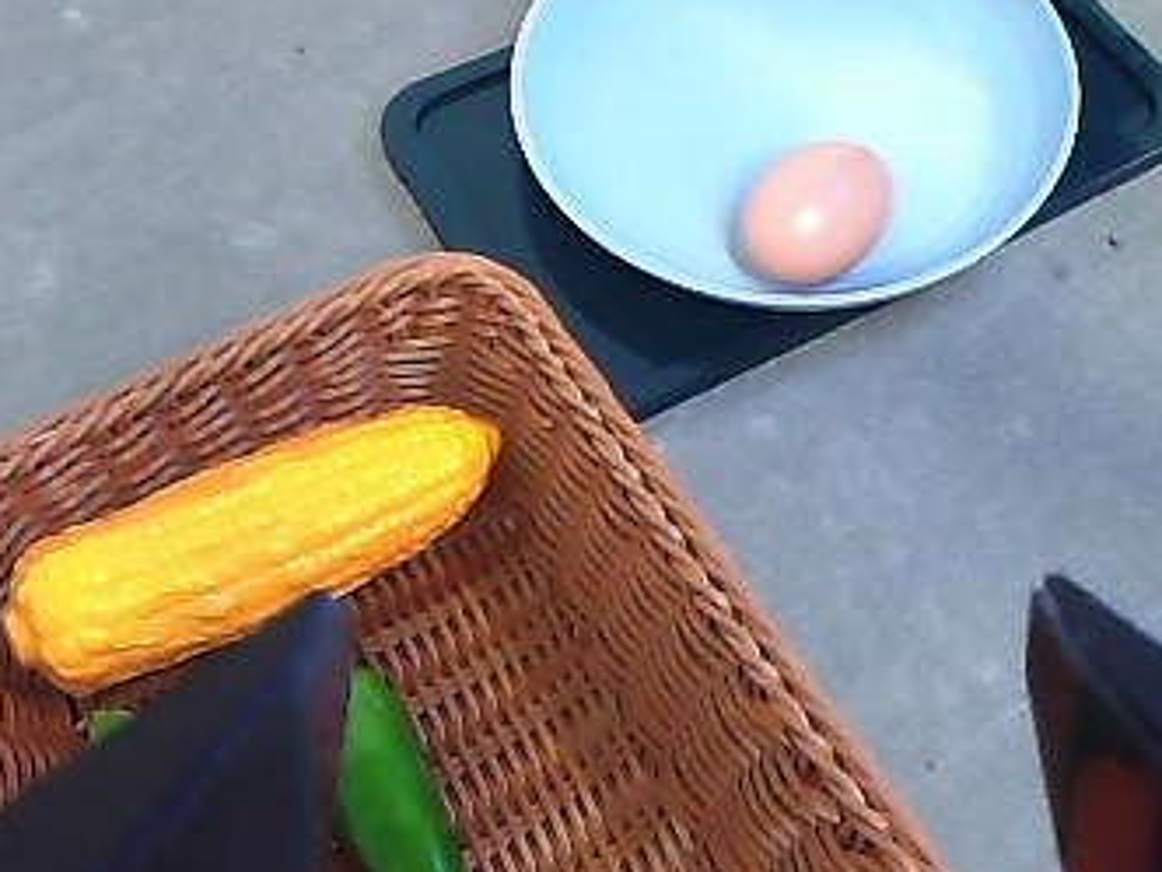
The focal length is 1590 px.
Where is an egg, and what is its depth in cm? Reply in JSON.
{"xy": [813, 211], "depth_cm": 53.1}
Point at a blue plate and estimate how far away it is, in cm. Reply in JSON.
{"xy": [750, 19], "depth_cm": 62.2}
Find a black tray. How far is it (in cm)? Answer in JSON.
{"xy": [663, 341], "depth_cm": 53.1}
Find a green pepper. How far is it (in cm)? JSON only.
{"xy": [393, 814], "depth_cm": 39.4}
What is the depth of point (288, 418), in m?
0.473
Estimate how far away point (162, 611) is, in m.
0.419
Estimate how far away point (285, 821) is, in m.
0.106
